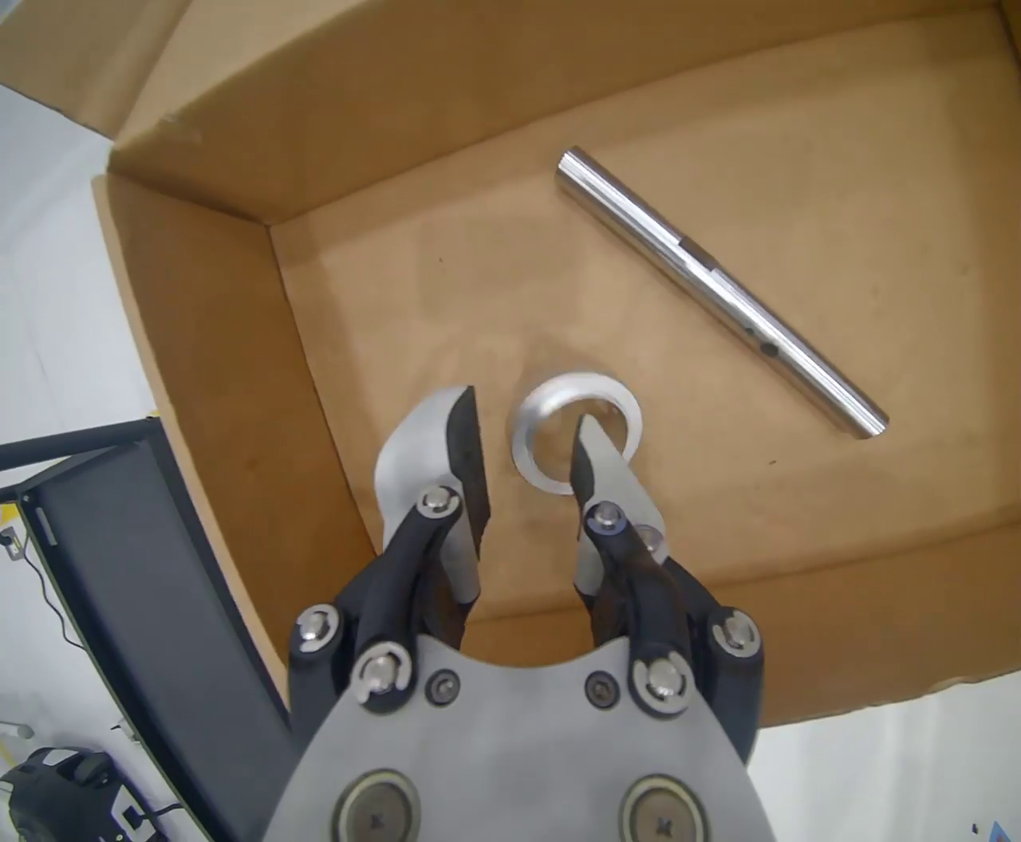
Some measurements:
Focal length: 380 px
Input: Roughly how long would you say the long metal rod is?
Output: 15.6 cm
Input: Estimate how far from the lens the long metal rod is.
Output: 13.8 cm
